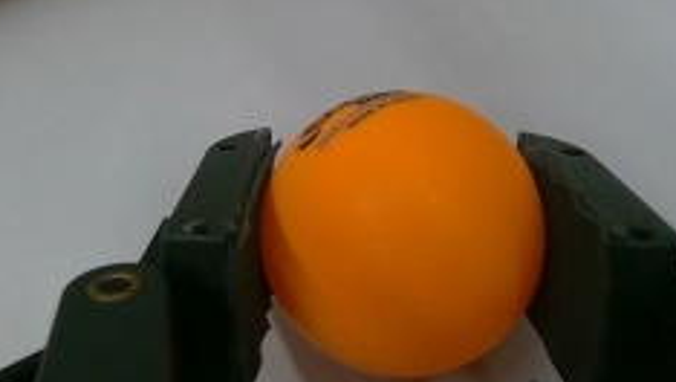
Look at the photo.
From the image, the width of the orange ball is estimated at 34 mm.
